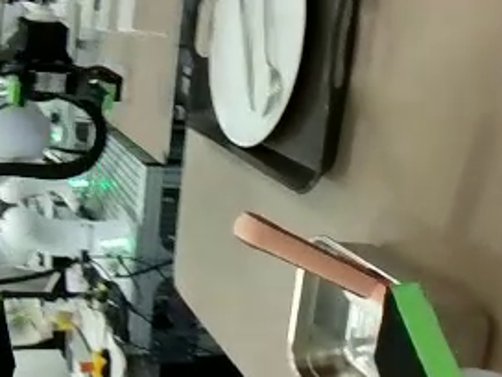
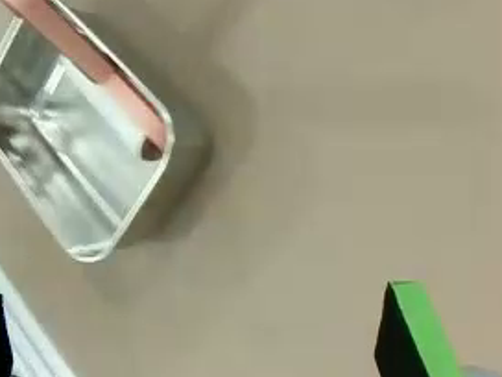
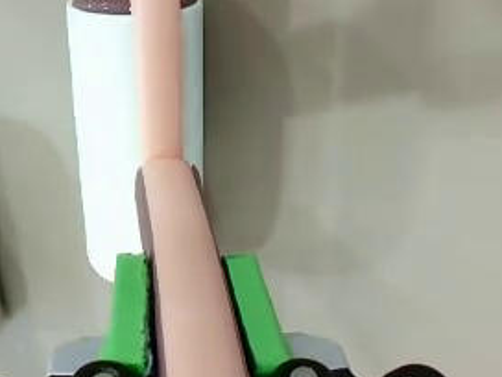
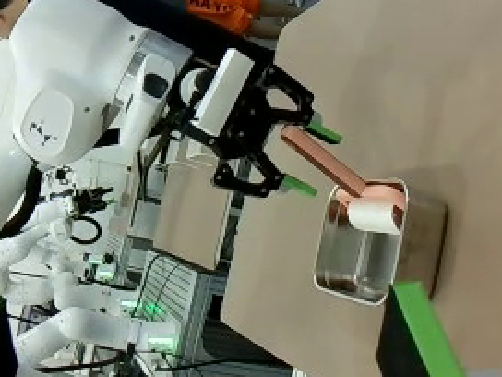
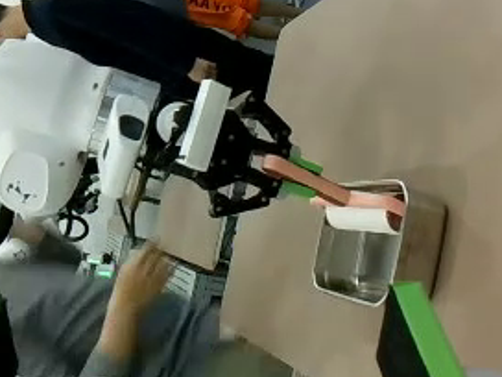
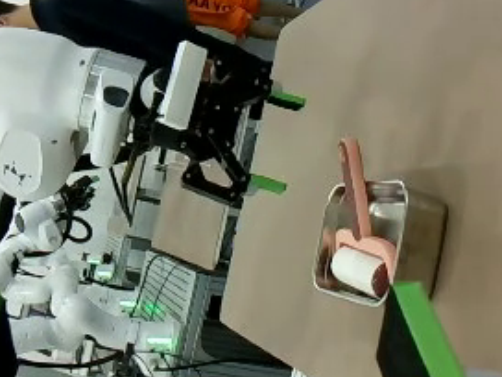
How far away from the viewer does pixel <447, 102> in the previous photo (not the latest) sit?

approximately 69.6 cm

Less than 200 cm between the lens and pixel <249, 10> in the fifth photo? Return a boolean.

false

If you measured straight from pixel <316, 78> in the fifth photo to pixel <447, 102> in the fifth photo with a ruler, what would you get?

approximately 40.0 cm

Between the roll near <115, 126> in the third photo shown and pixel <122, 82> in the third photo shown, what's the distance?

approximately 1.6 cm

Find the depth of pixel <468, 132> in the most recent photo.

approximately 65.2 cm

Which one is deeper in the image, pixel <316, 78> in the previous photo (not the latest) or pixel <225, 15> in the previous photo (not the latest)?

pixel <225, 15> in the previous photo (not the latest)

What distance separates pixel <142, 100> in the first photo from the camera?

approximately 198.3 cm

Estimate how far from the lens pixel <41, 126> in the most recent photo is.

approximately 63.8 cm

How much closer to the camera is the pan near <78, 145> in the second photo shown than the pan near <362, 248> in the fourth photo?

27.7 cm

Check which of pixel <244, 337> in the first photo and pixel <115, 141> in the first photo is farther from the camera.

pixel <115, 141> in the first photo

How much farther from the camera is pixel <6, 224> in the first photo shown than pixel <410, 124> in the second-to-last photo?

109.1 cm

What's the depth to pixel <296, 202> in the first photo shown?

approximately 67.9 cm

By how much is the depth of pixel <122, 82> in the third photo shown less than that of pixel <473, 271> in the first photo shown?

24.0 cm

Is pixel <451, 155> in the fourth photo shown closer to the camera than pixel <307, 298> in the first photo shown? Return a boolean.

false

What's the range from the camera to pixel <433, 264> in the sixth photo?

approximately 63.9 cm

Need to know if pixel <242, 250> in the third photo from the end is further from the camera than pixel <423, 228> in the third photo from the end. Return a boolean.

true

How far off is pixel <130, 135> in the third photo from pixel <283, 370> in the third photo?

approximately 11.1 cm

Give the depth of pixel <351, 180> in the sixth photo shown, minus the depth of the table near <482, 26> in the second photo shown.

33.9 cm

